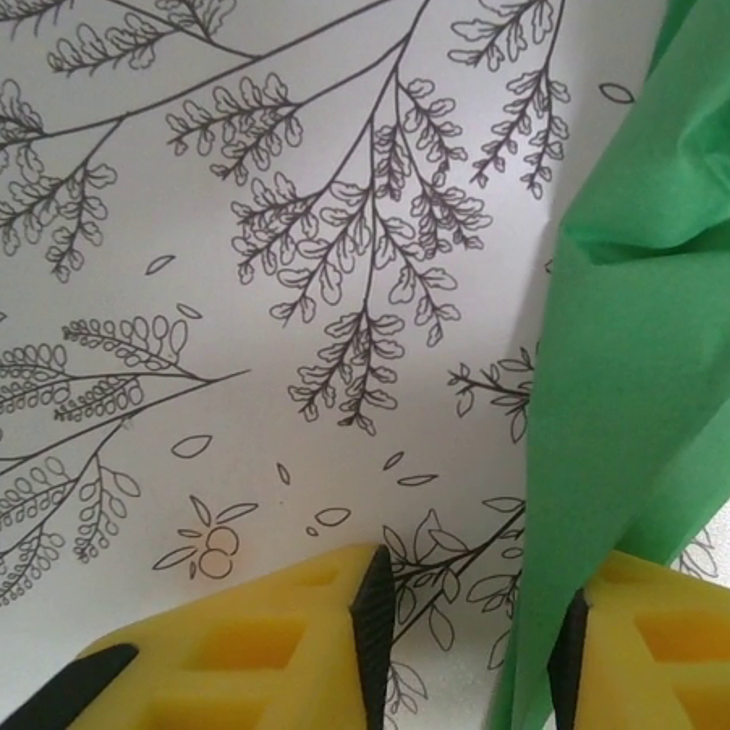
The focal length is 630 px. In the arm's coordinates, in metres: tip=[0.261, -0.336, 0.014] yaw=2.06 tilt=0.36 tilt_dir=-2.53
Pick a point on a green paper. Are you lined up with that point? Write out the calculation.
Green paper: pixel (711, 305)
Going straight down, the gripper lands at: (467, 570)
Offset right in the picture ≈ 0.033 m
Offset up in the picture ≈ 0.039 m
Picture right, in the arm's axes = (cos(yaw), sin(yaw)) = (cos(2.06), sin(2.06)) = (-0.470, 0.883)
Picture up, in the arm's axes = (-sin(yaw), cos(yaw)) = (-0.883, -0.470)
Move = offset right * picture right + offset up * picture up = 0.033 * (-0.470, 0.883) + 0.039 * (-0.883, -0.470) = (-0.050, 0.011) m
New position = tip + move = (0.261, -0.336) + (-0.050, 0.011) = (0.211, -0.325) m
Distance to move = sqrt((-0.050)^2 + 0.011^2) = 0.051 m
Lined up (within 0.02 m)? 0.051 >= 0.02, so no
